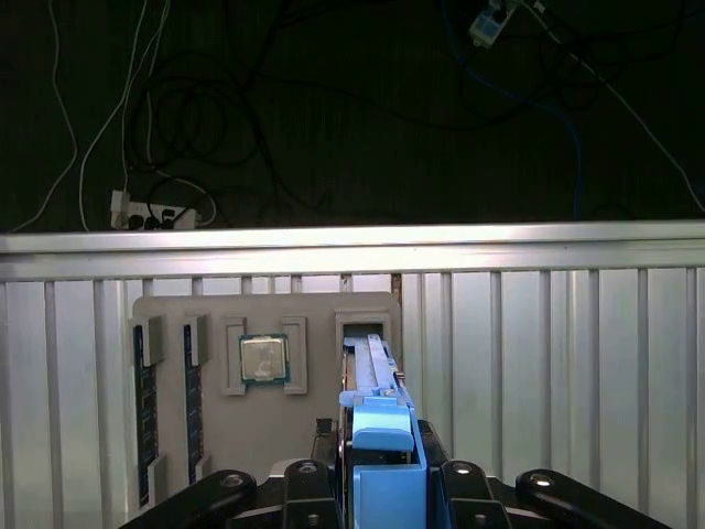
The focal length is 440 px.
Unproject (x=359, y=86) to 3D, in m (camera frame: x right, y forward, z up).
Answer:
(0.019, 1.158, 0.490)

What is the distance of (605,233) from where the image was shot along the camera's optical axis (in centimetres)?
34.5

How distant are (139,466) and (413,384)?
0.213 metres

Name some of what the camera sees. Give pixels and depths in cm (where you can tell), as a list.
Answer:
- disk [375,380]
- processor chip [264,358]: 32.7 cm
- grey holder tray [270,424]: 33.8 cm

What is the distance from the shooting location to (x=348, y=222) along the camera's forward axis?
1.169m

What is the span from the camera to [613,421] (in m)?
0.349

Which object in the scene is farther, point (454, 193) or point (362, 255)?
point (454, 193)

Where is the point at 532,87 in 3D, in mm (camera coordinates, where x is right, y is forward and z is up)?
(486, 1166, 493)

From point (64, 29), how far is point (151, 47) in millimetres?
242

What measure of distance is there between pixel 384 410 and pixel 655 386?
32.4cm

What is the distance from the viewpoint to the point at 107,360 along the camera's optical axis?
0.345m

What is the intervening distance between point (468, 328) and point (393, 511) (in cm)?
25.1

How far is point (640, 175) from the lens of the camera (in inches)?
46.65

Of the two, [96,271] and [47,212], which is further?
[47,212]

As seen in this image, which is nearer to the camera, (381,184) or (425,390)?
(425,390)

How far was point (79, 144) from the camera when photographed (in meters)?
1.166

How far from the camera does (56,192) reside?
3.835 feet

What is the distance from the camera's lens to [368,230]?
345 millimetres
